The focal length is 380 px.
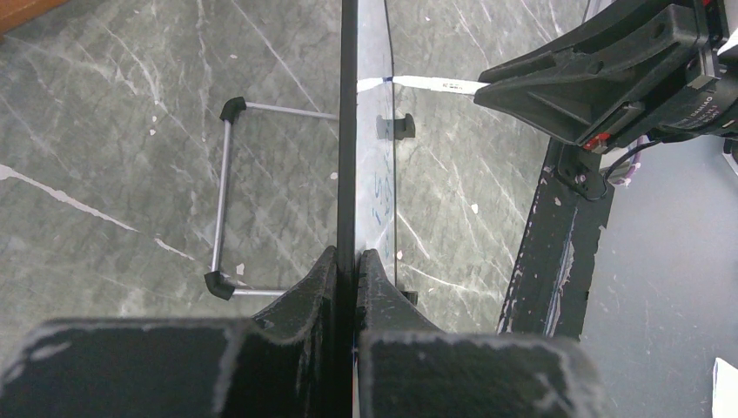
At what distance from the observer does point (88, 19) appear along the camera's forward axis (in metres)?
0.271

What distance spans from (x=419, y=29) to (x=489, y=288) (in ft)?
0.947

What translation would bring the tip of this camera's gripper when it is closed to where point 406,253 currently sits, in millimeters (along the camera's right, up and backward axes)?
(43, -23, -205)

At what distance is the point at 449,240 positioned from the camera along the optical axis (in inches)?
14.85

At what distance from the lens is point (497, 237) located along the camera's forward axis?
0.406 meters

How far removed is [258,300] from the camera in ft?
0.951

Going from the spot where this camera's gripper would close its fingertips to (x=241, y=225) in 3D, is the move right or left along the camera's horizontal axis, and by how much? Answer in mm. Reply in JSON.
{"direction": "left", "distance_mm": 93}

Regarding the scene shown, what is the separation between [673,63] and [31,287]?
39.4 cm

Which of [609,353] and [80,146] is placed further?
[609,353]

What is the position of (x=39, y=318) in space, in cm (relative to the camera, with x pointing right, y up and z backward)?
(-20.6, -6.7, -23.2)

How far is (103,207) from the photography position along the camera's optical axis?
257 mm

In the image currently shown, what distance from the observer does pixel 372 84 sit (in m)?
0.165

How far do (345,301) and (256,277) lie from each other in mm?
212

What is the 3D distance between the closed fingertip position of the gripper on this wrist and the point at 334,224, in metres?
0.180

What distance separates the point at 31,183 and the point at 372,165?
235 mm

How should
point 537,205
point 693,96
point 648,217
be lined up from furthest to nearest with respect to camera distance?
point 648,217
point 537,205
point 693,96

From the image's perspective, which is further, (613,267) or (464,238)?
(613,267)

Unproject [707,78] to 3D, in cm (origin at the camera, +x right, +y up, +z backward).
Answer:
(16.7, 6.5, -18.3)

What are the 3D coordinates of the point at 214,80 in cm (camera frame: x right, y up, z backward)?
(-12.5, 10.6, -30.4)

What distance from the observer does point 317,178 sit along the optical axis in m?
0.328

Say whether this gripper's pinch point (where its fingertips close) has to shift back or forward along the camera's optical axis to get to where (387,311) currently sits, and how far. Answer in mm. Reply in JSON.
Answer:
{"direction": "back", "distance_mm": 64}

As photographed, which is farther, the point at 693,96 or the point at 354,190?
the point at 693,96

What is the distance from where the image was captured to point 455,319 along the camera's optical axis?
0.365m

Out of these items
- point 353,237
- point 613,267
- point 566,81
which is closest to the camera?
point 353,237

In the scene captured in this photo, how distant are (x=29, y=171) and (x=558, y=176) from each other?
50.2cm

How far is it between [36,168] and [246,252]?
0.479 ft

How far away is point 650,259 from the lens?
0.518 m
